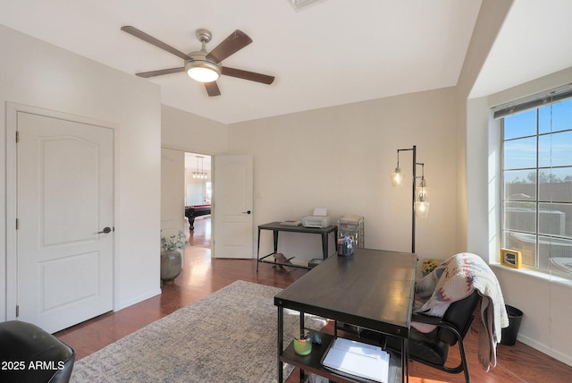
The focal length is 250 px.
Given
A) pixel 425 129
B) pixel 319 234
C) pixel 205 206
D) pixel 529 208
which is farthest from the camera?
pixel 205 206

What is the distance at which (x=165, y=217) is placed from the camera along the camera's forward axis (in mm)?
4312

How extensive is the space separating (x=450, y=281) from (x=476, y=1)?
77.6 inches

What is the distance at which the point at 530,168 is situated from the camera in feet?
7.21

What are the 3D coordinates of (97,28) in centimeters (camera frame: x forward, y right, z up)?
(210, -159, 138)

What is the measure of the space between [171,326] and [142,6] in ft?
9.04

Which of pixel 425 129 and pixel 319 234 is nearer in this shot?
pixel 425 129

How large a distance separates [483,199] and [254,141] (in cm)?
365

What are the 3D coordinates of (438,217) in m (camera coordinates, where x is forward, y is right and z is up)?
(3.38, 2.07, -0.36)

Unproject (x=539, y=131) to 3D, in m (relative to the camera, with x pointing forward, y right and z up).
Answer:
(2.13, 2.17, 0.52)

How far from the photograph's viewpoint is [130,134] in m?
2.93

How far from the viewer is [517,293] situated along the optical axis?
7.23ft

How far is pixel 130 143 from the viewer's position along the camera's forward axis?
2.93m

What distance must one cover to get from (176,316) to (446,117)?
4.07 m

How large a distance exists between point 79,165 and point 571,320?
4432 millimetres

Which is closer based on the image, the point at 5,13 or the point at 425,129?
the point at 5,13

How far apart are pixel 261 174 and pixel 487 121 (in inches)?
134

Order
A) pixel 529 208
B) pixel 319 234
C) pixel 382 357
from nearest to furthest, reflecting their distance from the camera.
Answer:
1. pixel 382 357
2. pixel 529 208
3. pixel 319 234

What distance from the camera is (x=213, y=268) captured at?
14.0 feet

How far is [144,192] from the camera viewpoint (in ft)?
10.1

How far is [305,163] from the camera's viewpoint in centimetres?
434

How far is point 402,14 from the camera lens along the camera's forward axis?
6.36ft
